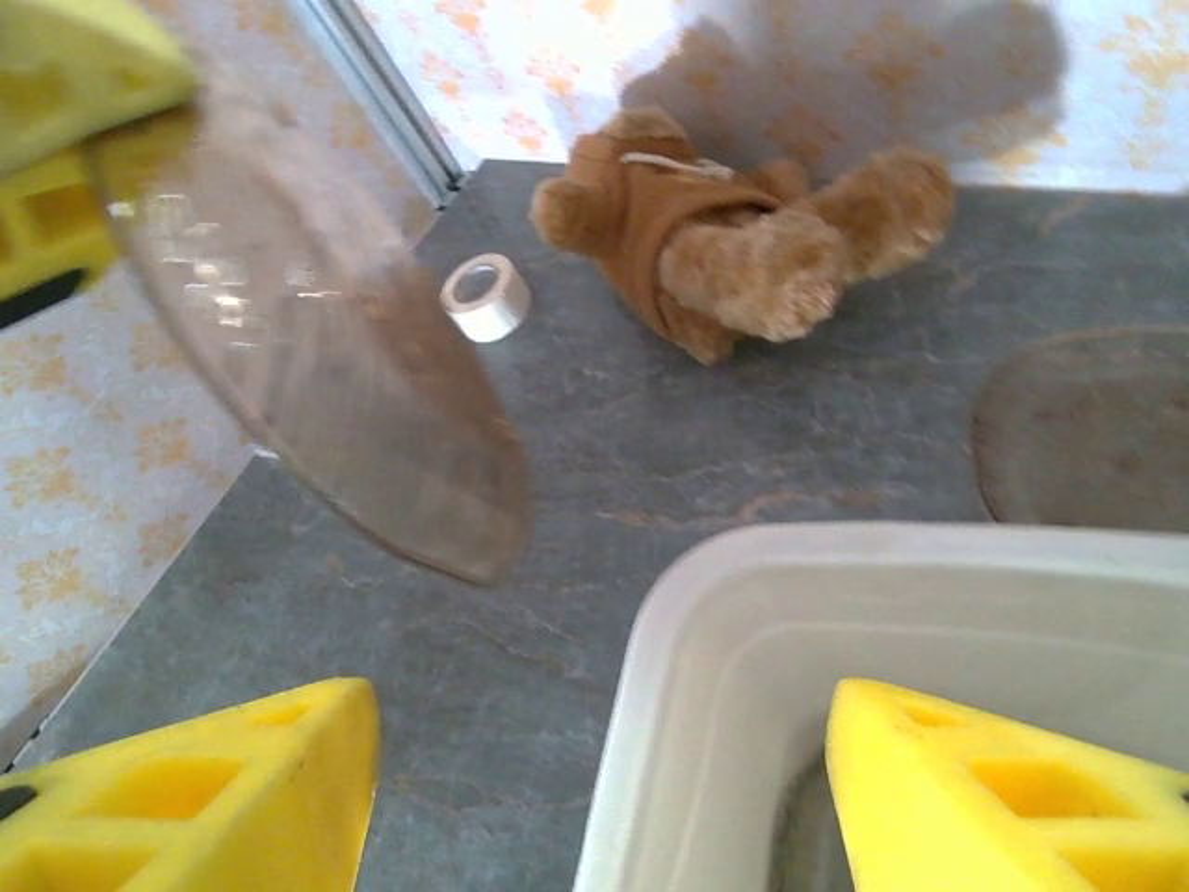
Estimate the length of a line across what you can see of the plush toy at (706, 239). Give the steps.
Actual size ~ 22.5 cm
Edges: (533, 211), (896, 270)
Size in pixels = sqrt((896 - 533)**2 + (270 - 211)**2) = 368 px
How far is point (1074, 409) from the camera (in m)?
0.39
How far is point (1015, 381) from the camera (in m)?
0.41
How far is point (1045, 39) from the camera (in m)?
0.40
